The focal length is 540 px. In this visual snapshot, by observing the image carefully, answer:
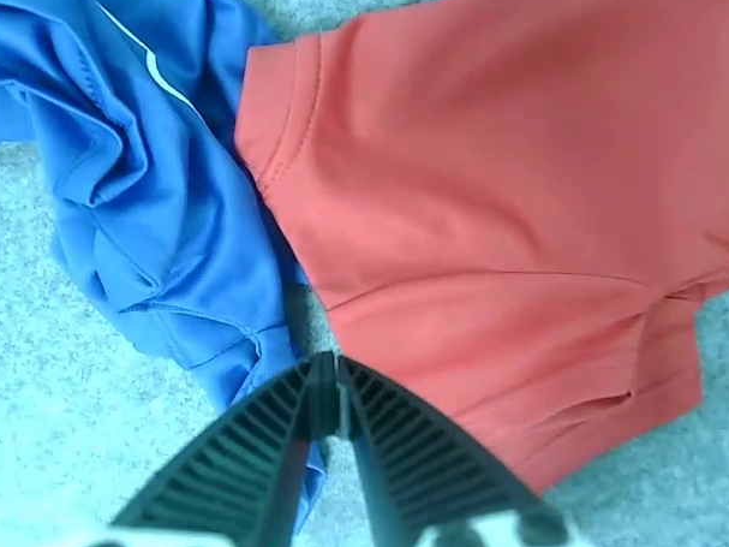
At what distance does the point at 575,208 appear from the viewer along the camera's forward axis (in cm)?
21.3

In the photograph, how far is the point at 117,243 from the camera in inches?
6.85

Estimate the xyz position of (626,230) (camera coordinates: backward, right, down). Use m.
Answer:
(-0.214, 0.103, -0.017)

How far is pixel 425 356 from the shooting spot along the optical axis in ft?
0.729

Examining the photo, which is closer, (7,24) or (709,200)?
(7,24)

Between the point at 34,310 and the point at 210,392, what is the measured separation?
0.341 feet

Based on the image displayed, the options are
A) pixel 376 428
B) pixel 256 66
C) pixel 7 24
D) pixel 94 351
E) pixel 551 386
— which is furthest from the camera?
pixel 94 351

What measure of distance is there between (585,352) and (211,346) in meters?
0.148

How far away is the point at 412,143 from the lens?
207mm

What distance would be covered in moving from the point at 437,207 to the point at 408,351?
5.9 centimetres

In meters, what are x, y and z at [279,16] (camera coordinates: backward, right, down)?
(-0.223, -0.035, -0.105)

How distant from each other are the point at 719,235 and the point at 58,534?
0.337 m

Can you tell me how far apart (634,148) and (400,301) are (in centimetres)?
10.8

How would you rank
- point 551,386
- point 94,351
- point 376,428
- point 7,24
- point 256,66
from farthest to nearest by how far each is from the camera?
point 94,351 → point 551,386 → point 256,66 → point 7,24 → point 376,428

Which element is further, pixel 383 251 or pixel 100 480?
pixel 100 480

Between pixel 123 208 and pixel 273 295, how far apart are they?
0.061 metres

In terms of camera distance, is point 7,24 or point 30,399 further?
point 30,399

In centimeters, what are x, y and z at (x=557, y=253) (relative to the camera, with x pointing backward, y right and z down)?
(-21.5, 7.7, -0.8)

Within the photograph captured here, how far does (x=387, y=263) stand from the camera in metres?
0.213

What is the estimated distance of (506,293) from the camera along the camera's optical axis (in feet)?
0.712

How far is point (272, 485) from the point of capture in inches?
3.44

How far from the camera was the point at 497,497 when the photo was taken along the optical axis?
83mm

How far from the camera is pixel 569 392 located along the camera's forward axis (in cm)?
21.8
